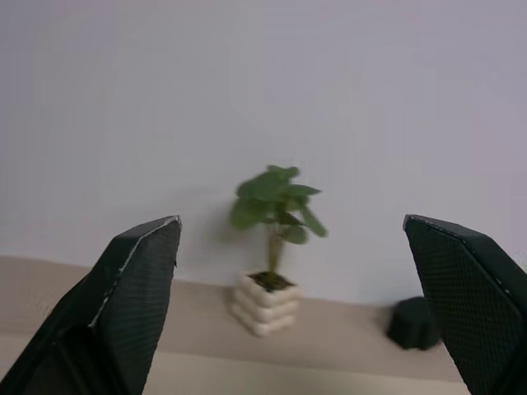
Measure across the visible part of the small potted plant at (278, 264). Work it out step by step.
Physical size ≈ 27.8 cm
Edge pixels: (277, 166), (280, 328)
Size in pixels = √((280 - 277)² + (328 - 166)²) = 162 px
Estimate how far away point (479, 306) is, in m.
0.068
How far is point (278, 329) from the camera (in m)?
0.565
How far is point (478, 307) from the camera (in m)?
0.068
